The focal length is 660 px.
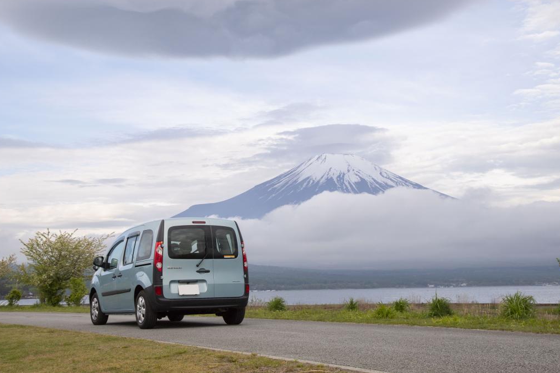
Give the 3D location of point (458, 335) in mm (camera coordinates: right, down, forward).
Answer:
(2877, 2410, 10744)

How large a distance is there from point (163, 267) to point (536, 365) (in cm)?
791

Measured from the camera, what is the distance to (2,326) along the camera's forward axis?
16.2 metres

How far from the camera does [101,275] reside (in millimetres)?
15717

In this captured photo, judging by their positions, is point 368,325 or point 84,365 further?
point 368,325

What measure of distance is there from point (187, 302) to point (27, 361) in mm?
3905

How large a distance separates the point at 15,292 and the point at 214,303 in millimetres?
26509

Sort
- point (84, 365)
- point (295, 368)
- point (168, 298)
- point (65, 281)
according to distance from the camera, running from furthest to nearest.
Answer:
point (65, 281) > point (168, 298) > point (84, 365) > point (295, 368)

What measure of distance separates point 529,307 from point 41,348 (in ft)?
34.1

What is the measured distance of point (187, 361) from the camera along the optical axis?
8266mm

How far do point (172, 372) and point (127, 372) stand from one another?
70 cm

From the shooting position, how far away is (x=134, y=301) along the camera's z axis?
45.9 ft

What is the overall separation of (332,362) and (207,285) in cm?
633

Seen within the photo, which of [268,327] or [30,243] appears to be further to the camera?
[30,243]

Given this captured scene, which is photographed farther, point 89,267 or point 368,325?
point 89,267

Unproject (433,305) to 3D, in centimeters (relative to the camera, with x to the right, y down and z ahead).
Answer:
(378, 294, 1635)

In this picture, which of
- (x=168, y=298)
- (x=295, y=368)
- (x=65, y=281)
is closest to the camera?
(x=295, y=368)

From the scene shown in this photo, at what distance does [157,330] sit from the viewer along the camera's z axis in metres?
13.2

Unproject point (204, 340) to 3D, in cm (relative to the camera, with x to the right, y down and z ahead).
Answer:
(-124, 254, 1083)

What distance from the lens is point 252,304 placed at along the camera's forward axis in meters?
23.7

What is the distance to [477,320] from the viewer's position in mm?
14114

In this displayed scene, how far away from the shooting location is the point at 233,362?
7.93m

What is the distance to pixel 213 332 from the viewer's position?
12.2m
